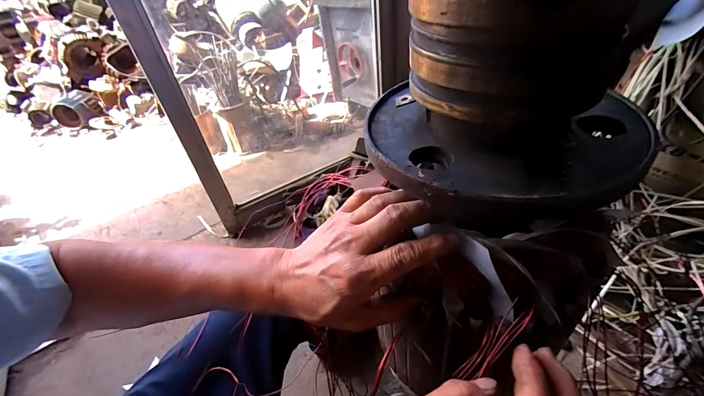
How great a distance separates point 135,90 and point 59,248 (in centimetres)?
241.5

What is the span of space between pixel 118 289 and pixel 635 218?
112.3cm

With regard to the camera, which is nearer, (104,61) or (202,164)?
(202,164)

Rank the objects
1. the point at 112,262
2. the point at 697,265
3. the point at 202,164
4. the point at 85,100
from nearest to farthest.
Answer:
the point at 112,262 < the point at 697,265 < the point at 202,164 < the point at 85,100

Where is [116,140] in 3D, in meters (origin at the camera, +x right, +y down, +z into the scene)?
(-1.489, -0.364, 2.057)

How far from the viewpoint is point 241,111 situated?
5.071 feet

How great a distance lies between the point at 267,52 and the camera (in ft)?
6.766

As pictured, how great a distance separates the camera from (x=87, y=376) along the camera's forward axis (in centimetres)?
87.8

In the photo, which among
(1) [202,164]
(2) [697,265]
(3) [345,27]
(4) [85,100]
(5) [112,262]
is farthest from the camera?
(4) [85,100]

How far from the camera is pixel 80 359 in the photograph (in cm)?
91.0

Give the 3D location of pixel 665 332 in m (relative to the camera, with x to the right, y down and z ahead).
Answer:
(0.724, 0.310, 0.751)

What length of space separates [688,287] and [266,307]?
0.993 metres

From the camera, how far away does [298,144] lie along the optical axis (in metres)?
1.579

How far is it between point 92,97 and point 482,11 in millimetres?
2702

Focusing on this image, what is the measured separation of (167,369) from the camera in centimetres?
43.7

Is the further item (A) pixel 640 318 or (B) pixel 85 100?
(B) pixel 85 100

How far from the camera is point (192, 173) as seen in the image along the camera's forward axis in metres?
2.186

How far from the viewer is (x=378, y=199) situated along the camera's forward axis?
10.33 inches

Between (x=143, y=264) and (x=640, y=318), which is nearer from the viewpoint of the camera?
(x=143, y=264)

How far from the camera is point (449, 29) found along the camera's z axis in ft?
0.618

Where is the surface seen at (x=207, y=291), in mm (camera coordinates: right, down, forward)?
(-130, 84, 292)

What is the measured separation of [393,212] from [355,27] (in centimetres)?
137.6

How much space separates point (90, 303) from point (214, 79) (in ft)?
4.911
